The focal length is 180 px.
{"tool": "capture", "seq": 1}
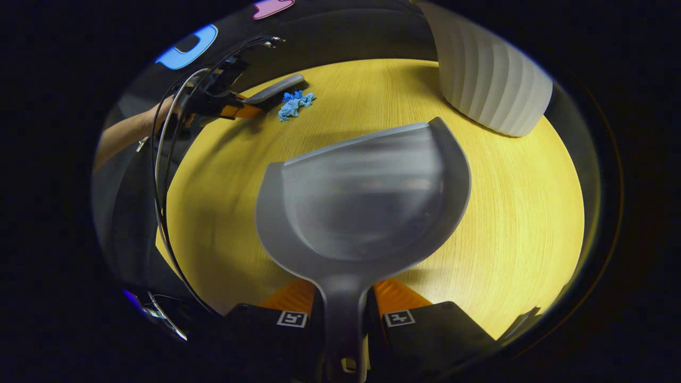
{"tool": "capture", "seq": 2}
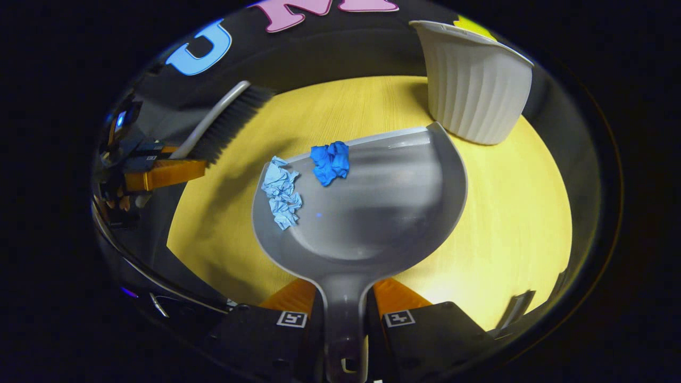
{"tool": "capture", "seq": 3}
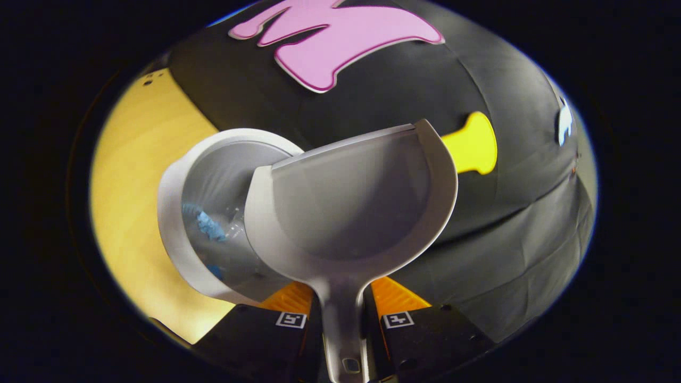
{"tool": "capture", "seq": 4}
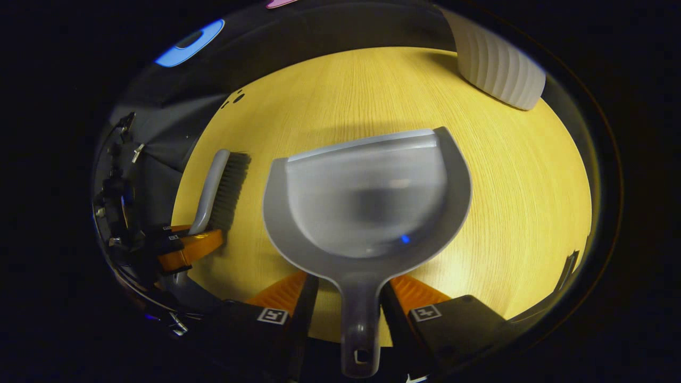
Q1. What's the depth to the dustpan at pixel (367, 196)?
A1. ~6.6 inches

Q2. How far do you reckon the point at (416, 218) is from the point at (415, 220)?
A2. ~0.1 inches

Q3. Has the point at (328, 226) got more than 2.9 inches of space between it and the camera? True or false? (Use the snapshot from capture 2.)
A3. true

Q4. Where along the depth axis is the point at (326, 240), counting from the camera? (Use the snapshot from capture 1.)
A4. ~6.5 inches

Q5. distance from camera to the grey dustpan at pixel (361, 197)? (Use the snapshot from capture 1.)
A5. ~6.6 inches

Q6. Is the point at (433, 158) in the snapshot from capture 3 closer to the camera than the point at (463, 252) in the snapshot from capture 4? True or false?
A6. false

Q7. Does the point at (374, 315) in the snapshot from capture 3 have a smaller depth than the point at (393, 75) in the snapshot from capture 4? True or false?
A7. true

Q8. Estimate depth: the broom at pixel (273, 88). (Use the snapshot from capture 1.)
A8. ~11.6 inches

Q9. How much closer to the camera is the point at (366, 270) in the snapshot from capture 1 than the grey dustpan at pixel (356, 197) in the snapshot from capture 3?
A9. 2.5 inches

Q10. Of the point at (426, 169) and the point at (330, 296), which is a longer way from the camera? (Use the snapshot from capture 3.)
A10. the point at (426, 169)

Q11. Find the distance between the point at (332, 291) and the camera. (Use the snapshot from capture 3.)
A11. ~4.5 inches

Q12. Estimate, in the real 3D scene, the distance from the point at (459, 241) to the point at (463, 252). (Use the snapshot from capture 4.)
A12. ~0.6 inches

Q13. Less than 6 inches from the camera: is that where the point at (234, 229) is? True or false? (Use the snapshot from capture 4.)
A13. false

